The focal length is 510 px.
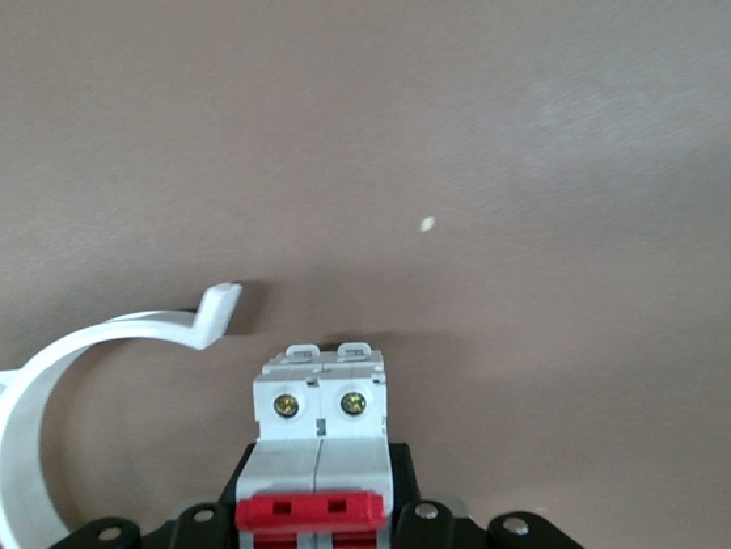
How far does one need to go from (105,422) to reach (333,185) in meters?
0.127

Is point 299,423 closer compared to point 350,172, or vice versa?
point 299,423

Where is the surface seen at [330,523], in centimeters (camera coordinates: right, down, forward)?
(-0.8, 5.5, 11.0)

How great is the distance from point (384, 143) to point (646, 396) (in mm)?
131

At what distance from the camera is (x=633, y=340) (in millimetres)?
181

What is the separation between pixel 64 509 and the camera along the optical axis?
0.198 metres

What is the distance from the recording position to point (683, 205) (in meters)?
0.176

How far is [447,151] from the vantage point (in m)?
0.178

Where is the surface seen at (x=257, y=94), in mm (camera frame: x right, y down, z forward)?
(-38, -63, 179)

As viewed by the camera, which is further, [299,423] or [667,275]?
[667,275]

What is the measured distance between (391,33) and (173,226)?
10.3cm

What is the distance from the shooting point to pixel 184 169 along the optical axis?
0.183m

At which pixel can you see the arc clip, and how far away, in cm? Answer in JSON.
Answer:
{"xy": [24, 419], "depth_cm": 18.4}

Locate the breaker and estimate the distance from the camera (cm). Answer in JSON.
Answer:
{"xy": [322, 460], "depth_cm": 12.6}

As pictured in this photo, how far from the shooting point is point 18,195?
187 millimetres

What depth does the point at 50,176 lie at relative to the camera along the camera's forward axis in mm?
186

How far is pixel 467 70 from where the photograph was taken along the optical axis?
0.175m
